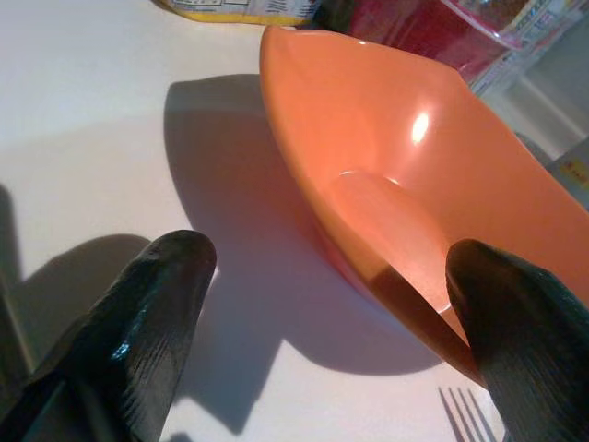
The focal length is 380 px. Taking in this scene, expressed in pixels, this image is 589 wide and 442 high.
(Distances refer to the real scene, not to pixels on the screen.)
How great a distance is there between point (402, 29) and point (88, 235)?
0.24 metres

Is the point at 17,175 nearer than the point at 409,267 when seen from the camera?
Yes

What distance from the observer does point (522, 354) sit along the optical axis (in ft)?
0.23

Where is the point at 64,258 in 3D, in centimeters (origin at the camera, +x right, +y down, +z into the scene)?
(-7.0, 1.2, 11.5)

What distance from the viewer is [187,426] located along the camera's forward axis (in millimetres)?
104

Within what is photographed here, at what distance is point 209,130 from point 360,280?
113 mm

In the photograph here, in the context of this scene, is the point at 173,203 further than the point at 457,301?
Yes

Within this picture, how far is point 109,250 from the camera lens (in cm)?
12.2

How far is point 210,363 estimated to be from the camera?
117 mm

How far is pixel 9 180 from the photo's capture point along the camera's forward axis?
0.12m

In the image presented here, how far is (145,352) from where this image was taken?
0.06 meters

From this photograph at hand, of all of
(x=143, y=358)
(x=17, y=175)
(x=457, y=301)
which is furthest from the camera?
(x=17, y=175)

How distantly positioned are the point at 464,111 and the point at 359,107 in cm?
6.8

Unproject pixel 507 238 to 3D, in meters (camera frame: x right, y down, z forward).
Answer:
(0.119, 0.010, 0.208)

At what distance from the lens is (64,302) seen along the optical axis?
0.357ft

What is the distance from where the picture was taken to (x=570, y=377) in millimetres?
59

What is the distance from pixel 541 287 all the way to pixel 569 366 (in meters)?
0.02

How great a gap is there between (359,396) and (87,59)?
0.593ft

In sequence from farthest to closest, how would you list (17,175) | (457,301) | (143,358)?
1. (17,175)
2. (457,301)
3. (143,358)

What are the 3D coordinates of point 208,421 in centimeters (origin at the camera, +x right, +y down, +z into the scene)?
(-2.5, 5.7, 10.7)

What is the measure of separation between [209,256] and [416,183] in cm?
16.2

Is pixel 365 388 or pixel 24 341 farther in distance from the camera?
pixel 365 388

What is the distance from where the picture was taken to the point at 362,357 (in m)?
0.14
